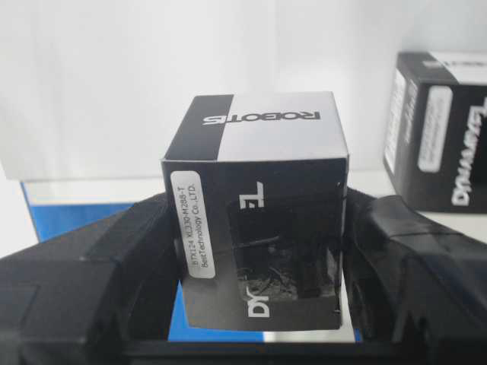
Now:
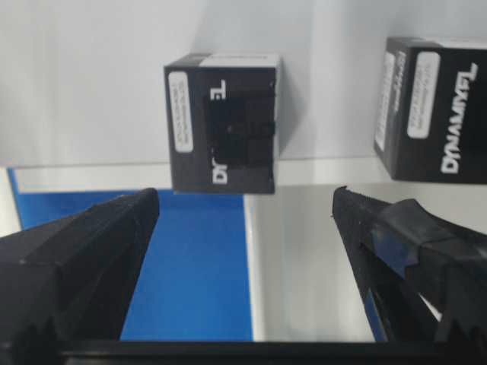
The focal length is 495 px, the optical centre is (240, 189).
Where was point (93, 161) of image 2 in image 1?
[101, 175]
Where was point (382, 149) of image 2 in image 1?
[392, 171]
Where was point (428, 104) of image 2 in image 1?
[440, 138]
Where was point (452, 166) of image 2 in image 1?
[463, 198]
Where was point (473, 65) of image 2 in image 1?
[486, 99]
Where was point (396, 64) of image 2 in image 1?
[407, 91]
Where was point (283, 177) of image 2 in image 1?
hidden
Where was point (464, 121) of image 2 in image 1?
[476, 155]
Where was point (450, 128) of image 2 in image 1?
[462, 162]
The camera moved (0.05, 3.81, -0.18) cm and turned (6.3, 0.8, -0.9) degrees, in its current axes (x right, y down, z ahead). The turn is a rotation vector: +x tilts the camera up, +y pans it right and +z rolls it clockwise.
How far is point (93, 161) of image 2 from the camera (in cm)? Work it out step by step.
In image 1: (101, 175)
Lens distortion: small
Corrected for the turn = (101, 175) rotated by (-6.3, -0.8, 0.9) degrees = (93, 227)
Parallax in y = 227 − 161 = 66 px
Pixels from centre = 227 − 189 = 38 px
Depth = (focal length × move down − pixels from centre × move ahead) / parallax = (495 × 3.81 − 38 × (-0.18)) / 66 = (1885.95 − (-6.84)) / 66 = 1892.79 / 66 = 28.7 cm
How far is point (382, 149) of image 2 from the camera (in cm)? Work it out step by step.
In image 1: (392, 171)
Lens distortion: small
Corrected for the turn = (392, 171) rotated by (-6.3, -0.8, 0.9) degrees = (385, 228)
Parallax in y = 228 − 149 = 79 px
Pixels from centre = 228 − 189 = 39 px
Depth = (focal length × move down − pixels from centre × move ahead) / parallax = (495 × 3.81 − 39 × (-0.18)) / 79 = (1885.95 − (-7.02)) / 79 = 1892.97 / 79 = 24.0 cm
